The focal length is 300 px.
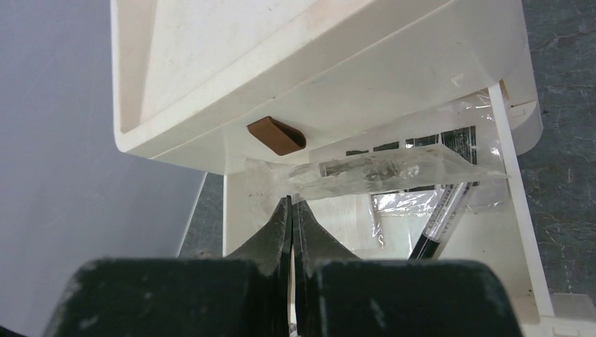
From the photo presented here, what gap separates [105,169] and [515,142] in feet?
1.995

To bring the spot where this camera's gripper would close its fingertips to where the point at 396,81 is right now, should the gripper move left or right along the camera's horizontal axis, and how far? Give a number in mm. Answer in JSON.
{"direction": "right", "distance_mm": 52}

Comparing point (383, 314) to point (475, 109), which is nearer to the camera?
point (383, 314)

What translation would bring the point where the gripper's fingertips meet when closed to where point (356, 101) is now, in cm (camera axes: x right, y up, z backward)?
(3.5, 5.4, -1.8)

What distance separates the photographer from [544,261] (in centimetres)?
24.9

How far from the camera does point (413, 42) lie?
0.126 m

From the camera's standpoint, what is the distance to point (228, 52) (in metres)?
0.177

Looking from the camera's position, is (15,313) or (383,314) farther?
(15,313)

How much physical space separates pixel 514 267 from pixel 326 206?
0.153 m

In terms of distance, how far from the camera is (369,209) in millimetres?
265

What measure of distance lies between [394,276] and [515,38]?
0.525 ft

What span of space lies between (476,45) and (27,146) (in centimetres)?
59.6

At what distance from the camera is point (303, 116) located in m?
0.181

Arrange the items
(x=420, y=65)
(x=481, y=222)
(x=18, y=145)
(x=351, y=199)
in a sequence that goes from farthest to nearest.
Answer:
(x=18, y=145), (x=351, y=199), (x=481, y=222), (x=420, y=65)

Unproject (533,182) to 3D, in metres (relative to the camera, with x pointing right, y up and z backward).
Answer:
(0.207, -0.011, -0.264)

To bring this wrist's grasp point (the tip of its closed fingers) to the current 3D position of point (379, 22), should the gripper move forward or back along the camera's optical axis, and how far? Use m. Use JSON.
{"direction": "back", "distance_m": 0.035}

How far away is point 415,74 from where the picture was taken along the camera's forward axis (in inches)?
5.79

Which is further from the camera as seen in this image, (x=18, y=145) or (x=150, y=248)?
(x=150, y=248)

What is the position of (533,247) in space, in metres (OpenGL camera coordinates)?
(0.111, -0.037, -0.142)

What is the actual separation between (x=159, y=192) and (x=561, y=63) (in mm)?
651

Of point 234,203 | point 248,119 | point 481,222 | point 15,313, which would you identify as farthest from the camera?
point 15,313

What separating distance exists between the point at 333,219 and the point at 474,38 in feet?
0.635

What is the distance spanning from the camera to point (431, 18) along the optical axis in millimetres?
114

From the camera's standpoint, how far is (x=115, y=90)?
253 millimetres

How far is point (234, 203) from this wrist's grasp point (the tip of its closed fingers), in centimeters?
16.4

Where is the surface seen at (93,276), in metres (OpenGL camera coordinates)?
(-0.022, -0.012, -0.033)

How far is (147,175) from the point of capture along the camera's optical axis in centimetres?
60.2
